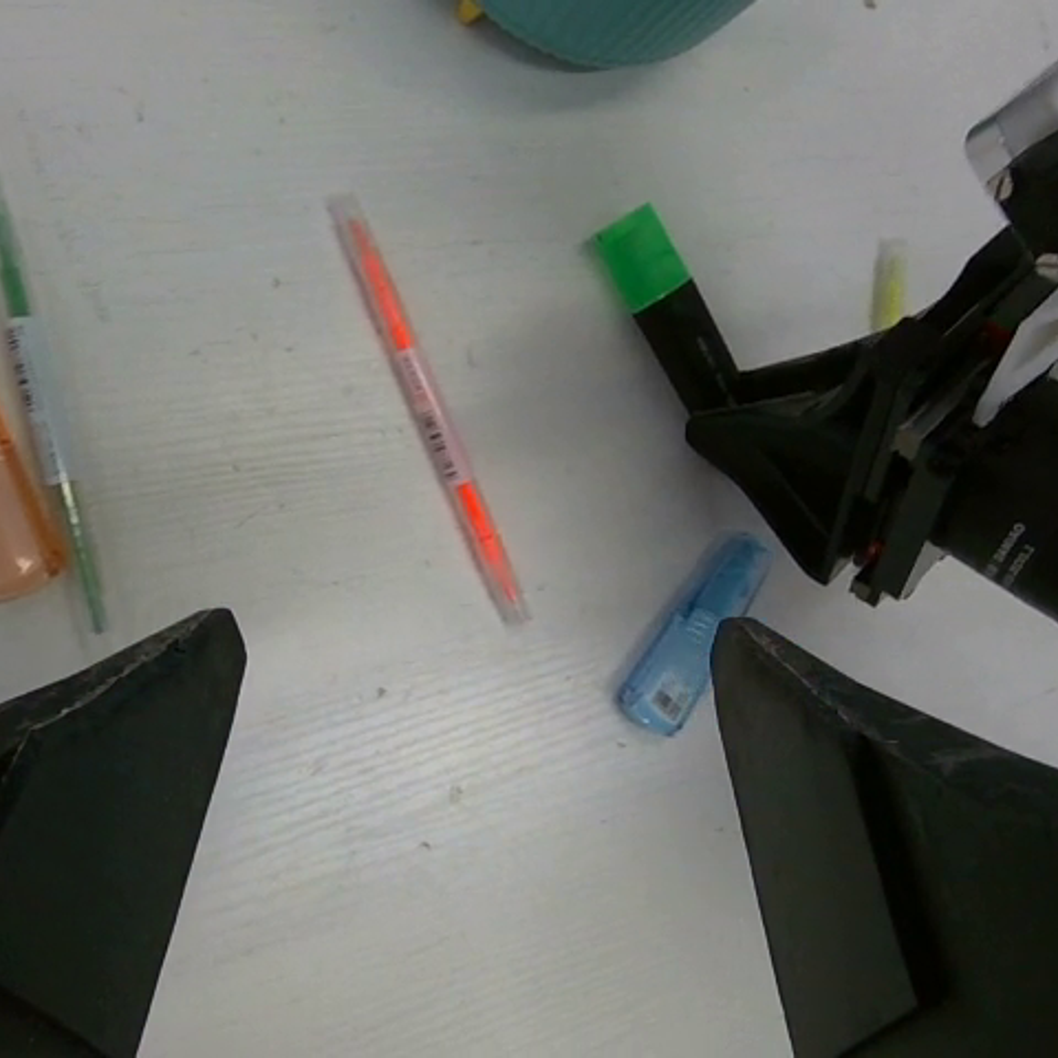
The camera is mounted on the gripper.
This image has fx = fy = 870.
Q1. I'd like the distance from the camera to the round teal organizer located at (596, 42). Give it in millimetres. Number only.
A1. 285

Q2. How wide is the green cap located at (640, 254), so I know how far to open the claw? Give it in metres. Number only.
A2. 0.024

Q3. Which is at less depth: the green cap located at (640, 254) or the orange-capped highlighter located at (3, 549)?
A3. orange-capped highlighter

